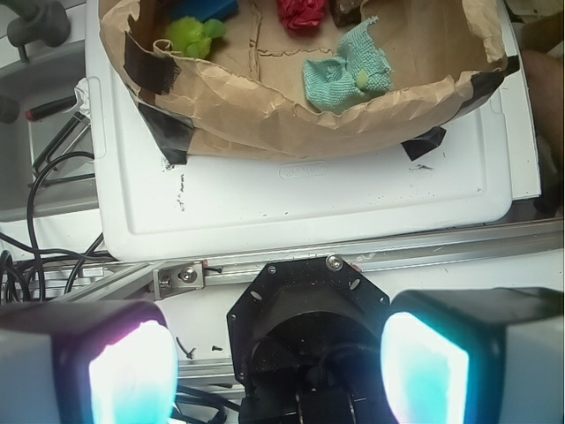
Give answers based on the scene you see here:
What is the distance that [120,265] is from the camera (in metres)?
0.289

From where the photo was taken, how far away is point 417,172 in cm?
27.3

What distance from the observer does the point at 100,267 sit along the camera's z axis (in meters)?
0.293

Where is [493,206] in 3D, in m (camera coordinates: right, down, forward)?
(0.216, -0.009, 0.266)

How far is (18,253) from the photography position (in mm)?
307

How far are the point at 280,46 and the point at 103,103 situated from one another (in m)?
0.189

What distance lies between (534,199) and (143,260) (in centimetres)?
39.1

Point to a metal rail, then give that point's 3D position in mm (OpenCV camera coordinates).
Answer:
(371,257), at (96, 39, 271)

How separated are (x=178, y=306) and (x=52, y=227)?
0.565 ft

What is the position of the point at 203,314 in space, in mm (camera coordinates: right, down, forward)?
(-63, 95, 279)

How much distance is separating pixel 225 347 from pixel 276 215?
136 mm

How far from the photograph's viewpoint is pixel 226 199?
0.282 metres

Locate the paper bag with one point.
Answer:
[266, 114]

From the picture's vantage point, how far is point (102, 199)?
0.287m

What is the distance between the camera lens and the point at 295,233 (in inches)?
10.89

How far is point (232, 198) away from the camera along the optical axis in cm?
28.2
